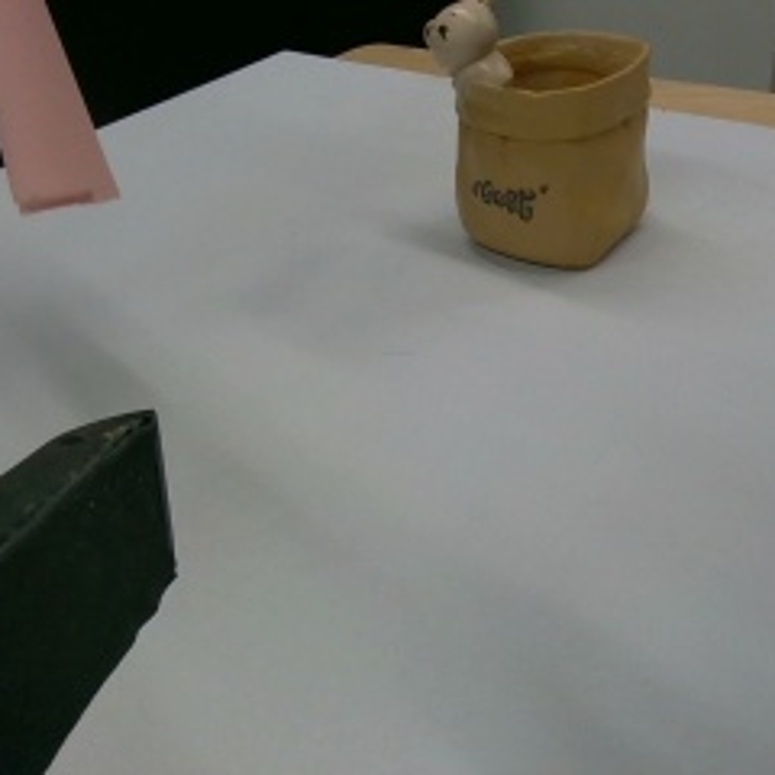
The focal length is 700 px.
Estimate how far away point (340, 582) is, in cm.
19.9
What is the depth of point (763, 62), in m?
1.359
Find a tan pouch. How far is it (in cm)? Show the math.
Position in the image: (553, 185)
Endpoints: (460, 150), (644, 150)
Span in pixels = 644 - 460 = 184 px
True span ≈ 7.5 cm
Depth = focal length * true span / span in pixels = 700 * 7.5 / 184 = 28.5 cm
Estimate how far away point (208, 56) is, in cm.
104.0
